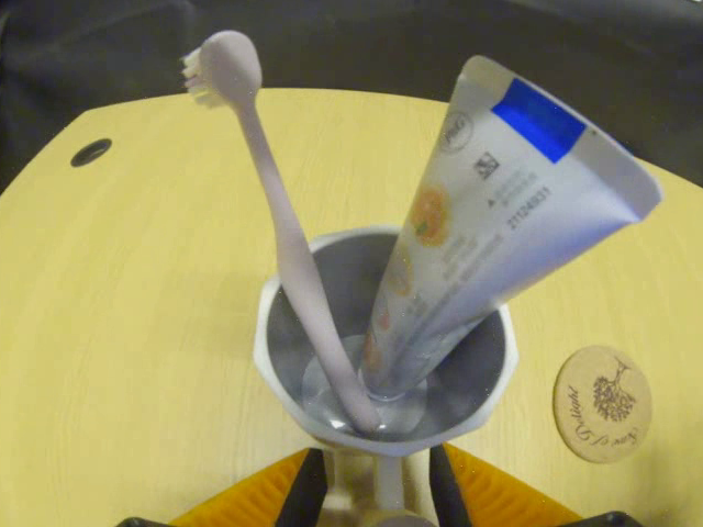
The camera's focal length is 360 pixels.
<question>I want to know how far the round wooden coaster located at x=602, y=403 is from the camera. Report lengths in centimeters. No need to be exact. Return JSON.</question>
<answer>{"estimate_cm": 17}</answer>
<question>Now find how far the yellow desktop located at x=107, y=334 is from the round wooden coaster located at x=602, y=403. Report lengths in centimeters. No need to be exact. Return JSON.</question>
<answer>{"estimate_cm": 33}</answer>
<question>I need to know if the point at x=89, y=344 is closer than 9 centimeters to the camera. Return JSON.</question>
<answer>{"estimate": false}</answer>
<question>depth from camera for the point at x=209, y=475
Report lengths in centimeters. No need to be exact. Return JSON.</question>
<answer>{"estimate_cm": 14}</answer>
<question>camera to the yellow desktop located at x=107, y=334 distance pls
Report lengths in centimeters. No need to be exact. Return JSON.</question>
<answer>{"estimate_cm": 19}</answer>
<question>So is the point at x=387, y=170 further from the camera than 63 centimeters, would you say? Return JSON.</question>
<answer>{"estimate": false}</answer>
